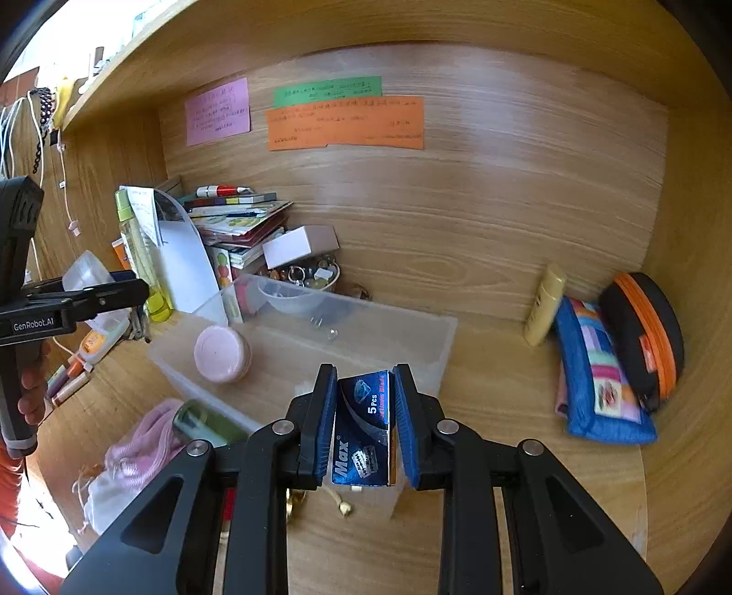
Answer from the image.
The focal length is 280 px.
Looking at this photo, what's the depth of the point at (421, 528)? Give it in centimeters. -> 16.0 cm
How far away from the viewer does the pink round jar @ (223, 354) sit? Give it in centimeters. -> 24.9 cm
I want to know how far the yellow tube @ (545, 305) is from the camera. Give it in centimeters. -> 27.8 cm
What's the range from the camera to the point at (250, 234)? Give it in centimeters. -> 31.2 cm
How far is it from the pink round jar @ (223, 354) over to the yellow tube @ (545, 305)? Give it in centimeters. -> 35.2 cm
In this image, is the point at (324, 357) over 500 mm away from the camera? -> no
